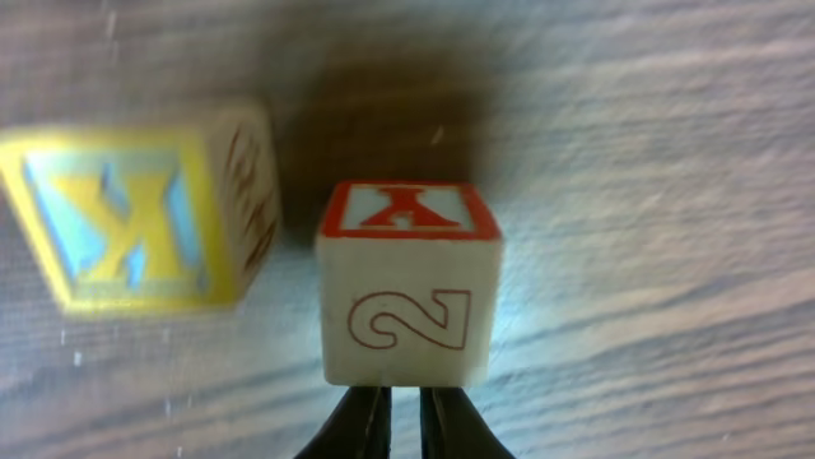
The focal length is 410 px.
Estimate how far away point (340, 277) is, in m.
0.068
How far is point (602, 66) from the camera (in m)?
0.083
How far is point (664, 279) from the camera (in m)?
0.104
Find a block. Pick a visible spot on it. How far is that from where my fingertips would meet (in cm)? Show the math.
Where the fingertips would meet: pixel (402, 379), depth ≈ 9.5 cm
Block: pixel (409, 237), depth ≈ 6.6 cm
Forward = object depth - fingertip depth = 6.6 - 9.5 = -2.9 cm
Right of the fingertips ≈ 0.1 cm
Down from the fingertips ≈ -3.3 cm
Total distance = √(forward² + right² + down²) = √((-2.9)² + 0.1² + (-3.3)²) = 4.4 cm
